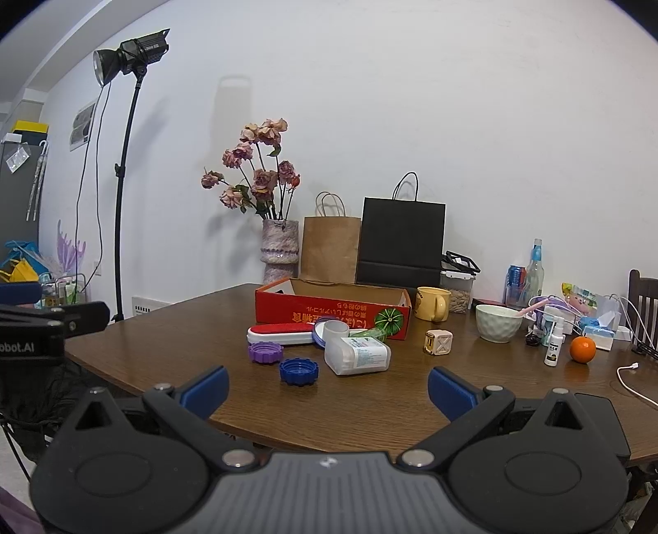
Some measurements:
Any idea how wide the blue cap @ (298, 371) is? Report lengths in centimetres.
5.2
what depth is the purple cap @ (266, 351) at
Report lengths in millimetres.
460
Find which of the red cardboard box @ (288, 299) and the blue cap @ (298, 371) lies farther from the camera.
red cardboard box
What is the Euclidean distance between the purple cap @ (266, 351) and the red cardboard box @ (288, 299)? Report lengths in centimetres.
19.6
